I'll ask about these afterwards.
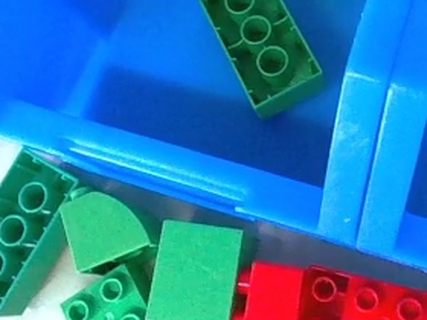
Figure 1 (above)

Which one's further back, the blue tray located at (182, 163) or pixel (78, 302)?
pixel (78, 302)
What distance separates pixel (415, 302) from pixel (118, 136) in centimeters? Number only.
12.3
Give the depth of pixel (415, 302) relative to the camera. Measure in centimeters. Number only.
21.0
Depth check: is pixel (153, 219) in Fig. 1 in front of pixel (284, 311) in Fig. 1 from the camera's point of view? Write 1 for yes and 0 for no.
0
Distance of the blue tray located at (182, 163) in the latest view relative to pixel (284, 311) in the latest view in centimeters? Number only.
6.5
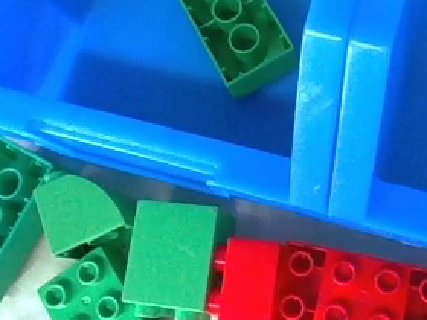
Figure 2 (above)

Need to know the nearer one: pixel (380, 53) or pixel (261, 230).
pixel (380, 53)
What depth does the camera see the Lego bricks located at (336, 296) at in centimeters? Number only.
21.7
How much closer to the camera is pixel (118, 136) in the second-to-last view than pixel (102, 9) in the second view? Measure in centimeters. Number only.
6.8
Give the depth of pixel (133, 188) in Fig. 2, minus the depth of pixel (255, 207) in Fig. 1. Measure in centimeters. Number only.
6.6
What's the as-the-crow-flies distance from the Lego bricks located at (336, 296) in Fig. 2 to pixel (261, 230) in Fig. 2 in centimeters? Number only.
4.5
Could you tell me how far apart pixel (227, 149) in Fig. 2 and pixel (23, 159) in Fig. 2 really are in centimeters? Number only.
10.9
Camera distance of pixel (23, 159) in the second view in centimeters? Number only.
26.8
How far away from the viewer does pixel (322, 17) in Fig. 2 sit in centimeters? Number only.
14.3
